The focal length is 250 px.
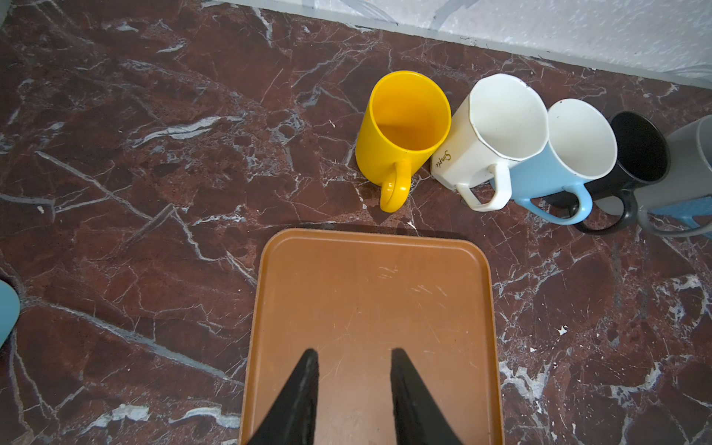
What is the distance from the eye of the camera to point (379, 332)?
27.9 centimetres

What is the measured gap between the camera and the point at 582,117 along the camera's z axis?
0.268m

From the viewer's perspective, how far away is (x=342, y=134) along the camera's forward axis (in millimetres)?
329

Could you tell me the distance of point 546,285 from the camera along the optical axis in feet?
1.071

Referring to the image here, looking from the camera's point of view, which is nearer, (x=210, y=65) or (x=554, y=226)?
(x=210, y=65)

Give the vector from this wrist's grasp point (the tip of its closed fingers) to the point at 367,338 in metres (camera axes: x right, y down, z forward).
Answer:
(0.015, 0.069, 0.182)

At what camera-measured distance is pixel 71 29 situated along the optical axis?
1.003 ft

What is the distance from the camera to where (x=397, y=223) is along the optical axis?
314 millimetres

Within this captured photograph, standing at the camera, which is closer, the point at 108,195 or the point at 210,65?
the point at 108,195

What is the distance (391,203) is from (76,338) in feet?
1.083

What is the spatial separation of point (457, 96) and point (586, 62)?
0.278 metres

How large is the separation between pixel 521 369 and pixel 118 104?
56.3 centimetres

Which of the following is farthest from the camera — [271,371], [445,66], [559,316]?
[445,66]

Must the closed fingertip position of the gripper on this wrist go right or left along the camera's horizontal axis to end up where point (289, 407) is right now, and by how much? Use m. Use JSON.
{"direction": "left", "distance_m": 0.016}

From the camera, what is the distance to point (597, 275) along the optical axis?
0.341 m

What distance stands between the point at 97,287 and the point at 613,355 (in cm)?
60.6

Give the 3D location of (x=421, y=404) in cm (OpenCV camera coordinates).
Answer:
(1.8, 4.5, 6.6)

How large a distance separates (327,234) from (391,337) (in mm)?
129

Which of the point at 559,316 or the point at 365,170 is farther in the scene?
the point at 559,316

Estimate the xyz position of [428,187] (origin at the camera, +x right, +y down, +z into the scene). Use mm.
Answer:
(99, -42, 332)

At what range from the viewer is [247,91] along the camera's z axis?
322 mm

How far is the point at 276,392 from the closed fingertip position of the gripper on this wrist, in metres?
0.208

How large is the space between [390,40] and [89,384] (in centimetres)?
52.0

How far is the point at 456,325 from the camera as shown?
29.4 centimetres

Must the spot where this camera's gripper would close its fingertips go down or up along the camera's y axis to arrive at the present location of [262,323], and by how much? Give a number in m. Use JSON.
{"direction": "down", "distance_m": 0.050}

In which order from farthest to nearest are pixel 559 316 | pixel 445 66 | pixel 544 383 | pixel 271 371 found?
pixel 445 66 > pixel 559 316 > pixel 544 383 > pixel 271 371

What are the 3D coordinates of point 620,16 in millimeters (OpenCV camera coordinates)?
(416, -300, 390)
